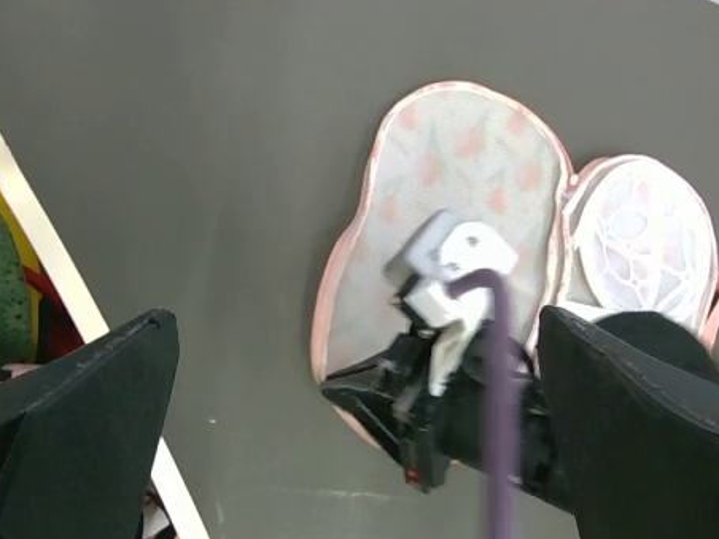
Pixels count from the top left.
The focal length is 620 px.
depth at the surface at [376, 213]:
49 cm
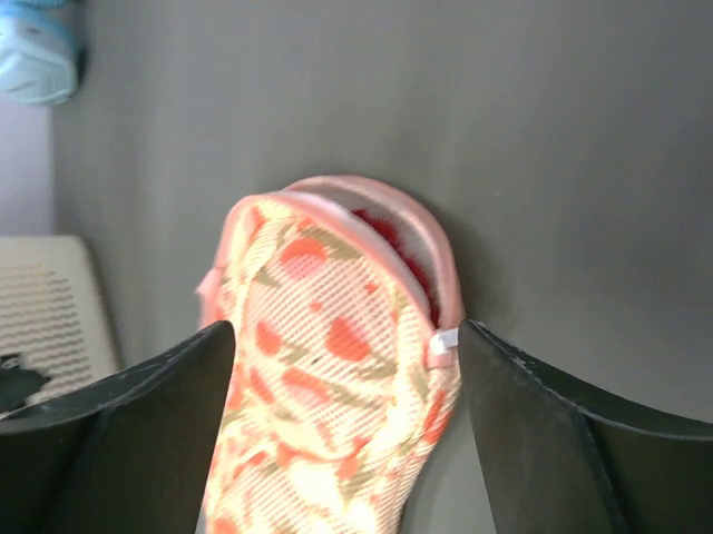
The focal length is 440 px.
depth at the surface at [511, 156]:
18 cm
